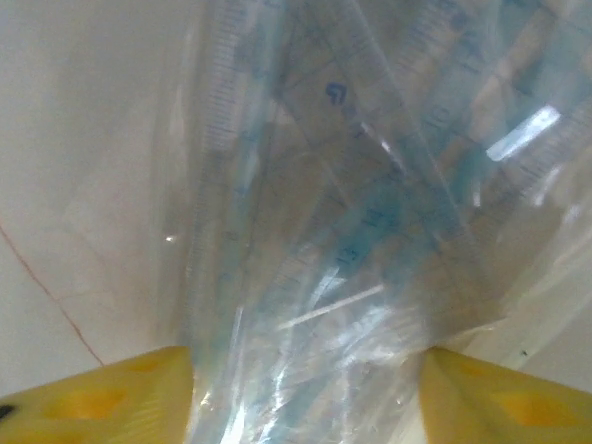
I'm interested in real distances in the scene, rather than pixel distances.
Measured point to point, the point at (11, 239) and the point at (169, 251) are 37mm apart.
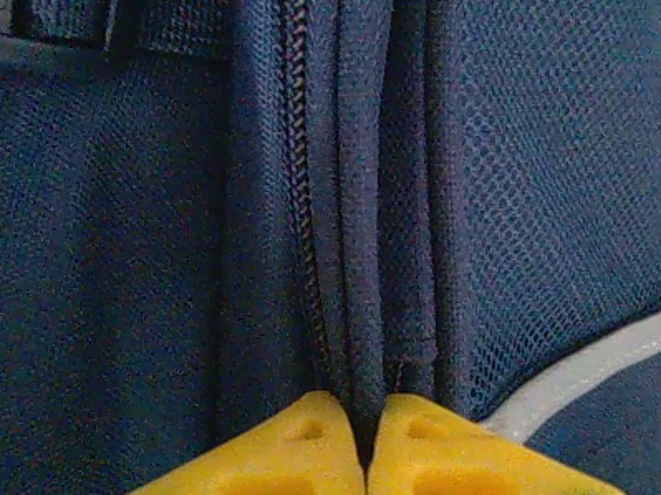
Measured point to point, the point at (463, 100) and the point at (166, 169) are 54mm apart.
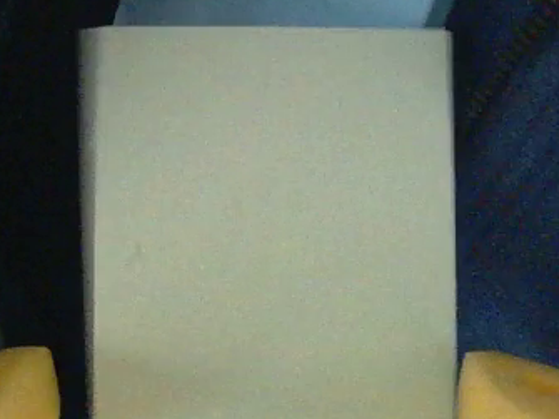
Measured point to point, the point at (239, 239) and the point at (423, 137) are 28mm apart.
